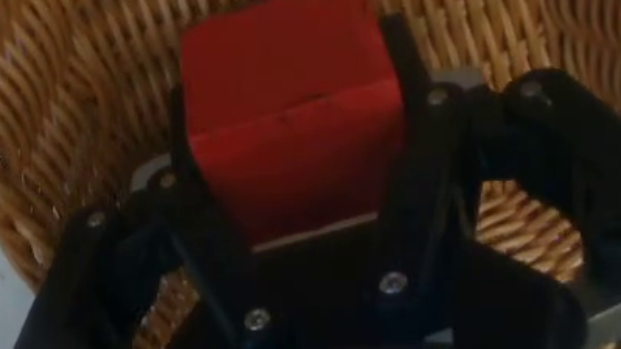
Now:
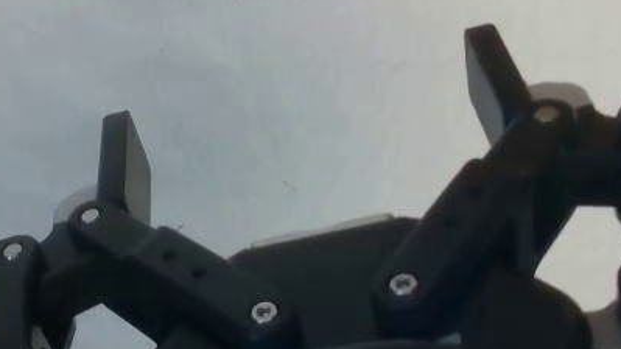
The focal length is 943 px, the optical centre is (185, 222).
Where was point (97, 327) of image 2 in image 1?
out of view
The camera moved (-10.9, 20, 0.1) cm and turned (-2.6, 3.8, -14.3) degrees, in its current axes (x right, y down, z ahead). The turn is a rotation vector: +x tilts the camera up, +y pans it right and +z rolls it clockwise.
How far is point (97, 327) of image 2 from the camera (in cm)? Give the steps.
Match in image 1: out of view, so can't triangulate
Depth: about 64.6 cm
